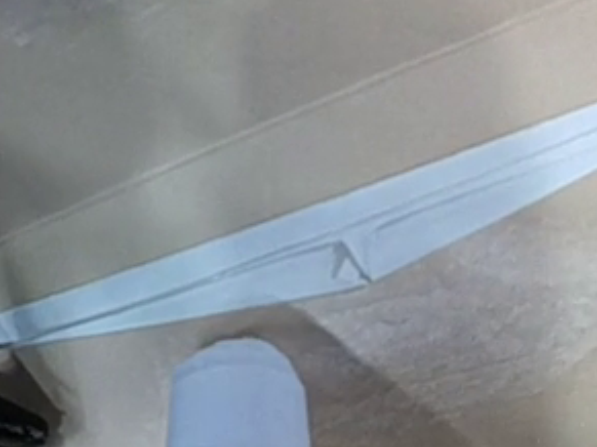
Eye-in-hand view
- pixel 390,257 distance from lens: 4.1 in.
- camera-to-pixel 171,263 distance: 4.5 in.
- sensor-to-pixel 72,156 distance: 4.5 in.
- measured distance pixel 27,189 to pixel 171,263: 1.2 in.
